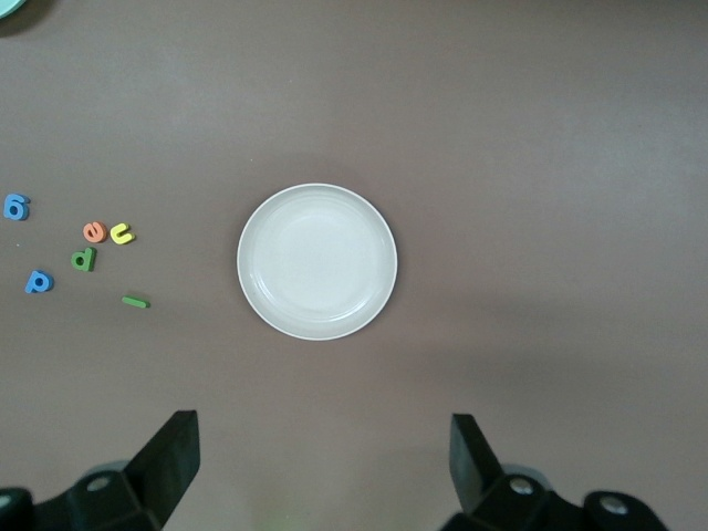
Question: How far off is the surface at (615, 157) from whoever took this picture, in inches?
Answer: It's about 20.9 in away.

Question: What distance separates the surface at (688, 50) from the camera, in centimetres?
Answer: It's roughly 50.7 cm from the lens.

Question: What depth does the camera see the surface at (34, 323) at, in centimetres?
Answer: It's 57.7 cm away.

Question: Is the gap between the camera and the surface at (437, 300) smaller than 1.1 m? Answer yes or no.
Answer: Yes.

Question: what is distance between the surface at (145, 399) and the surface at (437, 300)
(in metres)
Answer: Around 0.430 m, point to point.

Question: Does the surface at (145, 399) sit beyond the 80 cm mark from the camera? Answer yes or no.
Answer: No.

